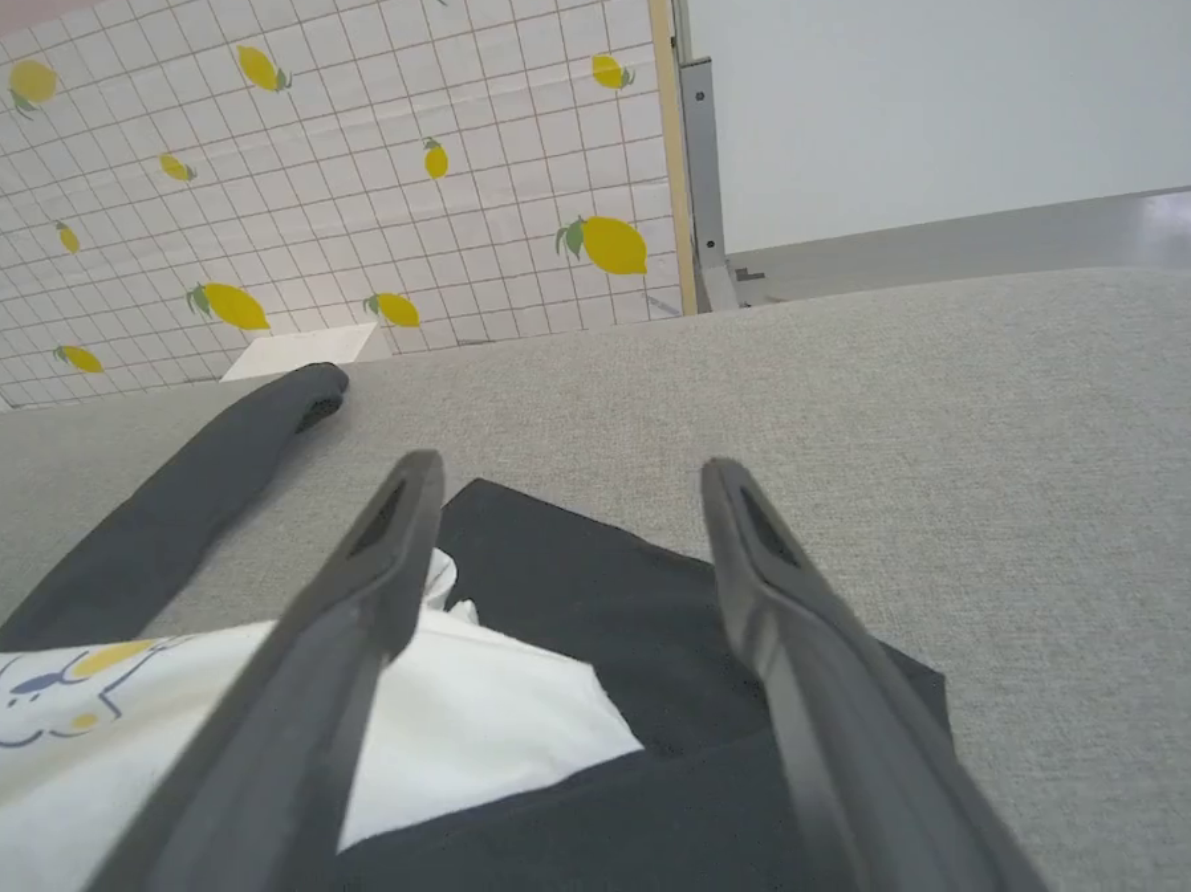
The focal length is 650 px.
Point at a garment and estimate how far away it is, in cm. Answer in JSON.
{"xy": [113, 582], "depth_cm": 28.0}
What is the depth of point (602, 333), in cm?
40.9
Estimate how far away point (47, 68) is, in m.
0.803
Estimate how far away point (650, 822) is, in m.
0.172
